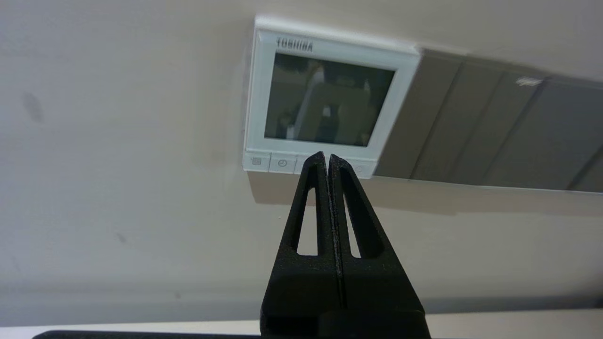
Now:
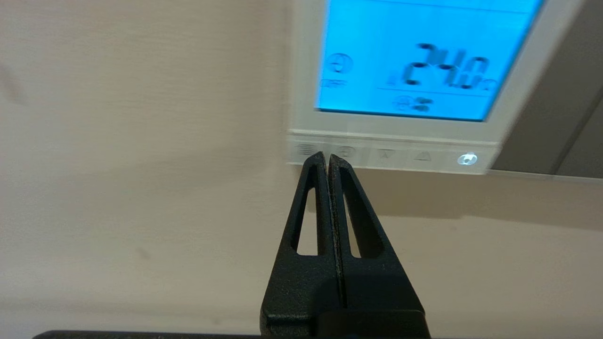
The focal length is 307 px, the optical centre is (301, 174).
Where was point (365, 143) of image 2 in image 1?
[294, 158]
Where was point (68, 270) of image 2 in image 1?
[51, 254]
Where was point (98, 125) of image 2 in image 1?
[101, 139]
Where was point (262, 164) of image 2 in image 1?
[224, 169]
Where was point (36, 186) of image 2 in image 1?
[39, 183]
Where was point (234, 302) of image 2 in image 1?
[195, 277]
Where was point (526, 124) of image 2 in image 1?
[392, 148]
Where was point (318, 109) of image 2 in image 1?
[265, 136]
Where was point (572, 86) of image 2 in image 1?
[414, 128]
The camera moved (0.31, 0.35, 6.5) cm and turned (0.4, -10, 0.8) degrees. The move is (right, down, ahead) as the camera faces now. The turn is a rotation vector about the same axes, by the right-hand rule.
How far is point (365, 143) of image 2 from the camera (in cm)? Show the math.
Match in image 1: (294, 158)
Lens distortion: small
Without the rotation = (294, 158) rotated by (-0.4, 10, -0.8) degrees = (348, 160)
Disparity in x = 348 − 365 = -17 px
Pixels from centre = 348 − 301 = 47 px
Depth = (focal length × move right − pixels from centre × move ahead) / disparity = (307 × 0.31 − 47 × 6.5) / (-17) = (95.17 − 305.5) / (-17) = -210.33 / (-17) = 12.4 cm
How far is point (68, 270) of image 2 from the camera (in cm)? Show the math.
Match in image 1: (51, 254)
Lens distortion: small
Without the rotation = (51, 254) rotated by (-0.4, 10, -0.8) degrees = (130, 250)
Disparity in x = 130 − 68 = 62 px
Pixels from centre = 130 − 301 = -171 px
Depth = (focal length × move right − pixels from centre × move ahead) / disparity = (307 × 0.31 − (-171) × 6.5) / 62 = (95.17 − (-1111.5)) / 62 = 1206.67 / 62 = 19.5 cm
